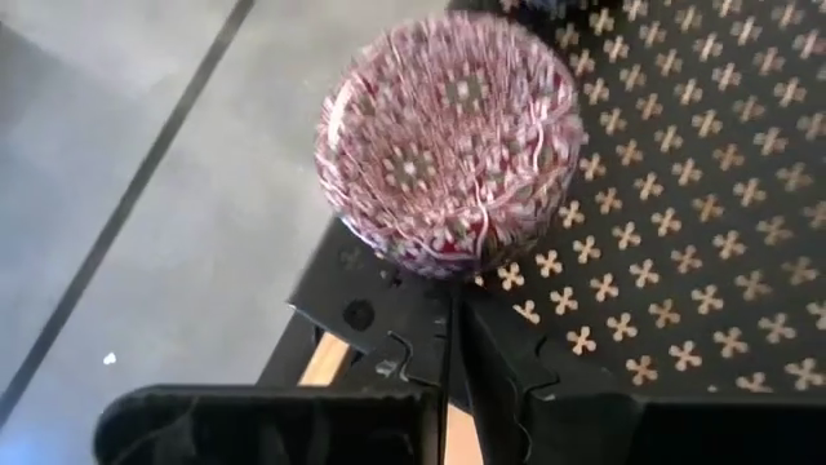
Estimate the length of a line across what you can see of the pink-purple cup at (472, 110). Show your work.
Real span ≈ 5.0 cm
Edges: (374, 249), (529, 32)
Span in pixels = √((529 - 374)² + (249 - 32)²) = 267 px
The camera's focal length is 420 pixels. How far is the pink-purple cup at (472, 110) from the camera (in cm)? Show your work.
Distance = focal length · real span / span in pixels = 420 · 5.0 / 267 = 7.9 cm
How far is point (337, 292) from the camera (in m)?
0.118
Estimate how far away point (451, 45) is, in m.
0.080
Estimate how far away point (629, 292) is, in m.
0.100
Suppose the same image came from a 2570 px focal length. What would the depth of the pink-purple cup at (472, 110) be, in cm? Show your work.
Distance = focal length · real span / span in pixels = 2570 · 5.0 / 267 = 48.1 cm
